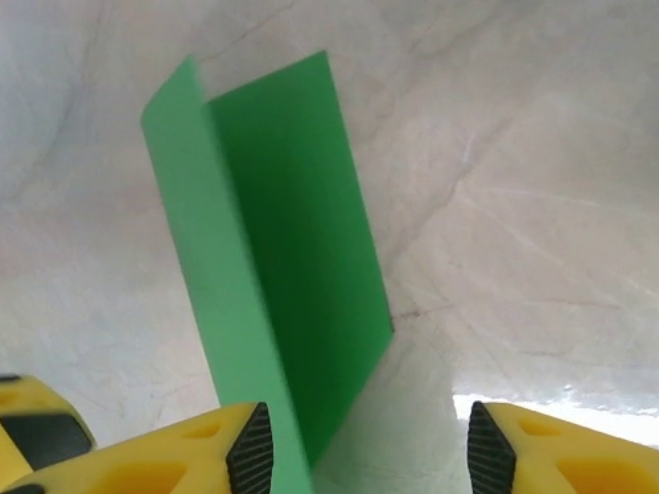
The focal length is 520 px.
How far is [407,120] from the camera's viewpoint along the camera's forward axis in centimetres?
15.8

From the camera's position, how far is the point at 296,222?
186 millimetres

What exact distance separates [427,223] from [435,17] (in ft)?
0.201

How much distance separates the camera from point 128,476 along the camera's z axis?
73 mm

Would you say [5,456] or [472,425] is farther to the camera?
[5,456]

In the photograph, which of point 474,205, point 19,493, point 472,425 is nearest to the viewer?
point 19,493

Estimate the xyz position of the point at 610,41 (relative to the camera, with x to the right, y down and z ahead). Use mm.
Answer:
(69, -51, 122)

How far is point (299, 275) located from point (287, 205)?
0.026 meters

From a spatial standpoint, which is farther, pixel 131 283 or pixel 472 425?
pixel 131 283

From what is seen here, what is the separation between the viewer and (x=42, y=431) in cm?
15.5

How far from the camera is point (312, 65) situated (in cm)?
17.3

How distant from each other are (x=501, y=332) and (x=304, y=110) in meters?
0.098

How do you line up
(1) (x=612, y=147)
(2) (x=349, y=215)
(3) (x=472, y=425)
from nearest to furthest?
1. (3) (x=472, y=425)
2. (1) (x=612, y=147)
3. (2) (x=349, y=215)

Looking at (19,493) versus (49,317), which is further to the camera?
(49,317)

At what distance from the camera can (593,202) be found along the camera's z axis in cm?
13.3

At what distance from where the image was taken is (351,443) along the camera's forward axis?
0.677 ft

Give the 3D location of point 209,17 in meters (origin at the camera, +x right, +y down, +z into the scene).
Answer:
(-0.045, -0.086, 0.194)

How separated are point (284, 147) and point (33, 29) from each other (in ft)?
0.557

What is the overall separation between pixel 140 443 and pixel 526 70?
124mm

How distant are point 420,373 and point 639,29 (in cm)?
12.2

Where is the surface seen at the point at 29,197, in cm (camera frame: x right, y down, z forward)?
(-17.1, -2.9, 30.5)

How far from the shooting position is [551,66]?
0.131 m

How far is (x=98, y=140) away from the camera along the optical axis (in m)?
0.254
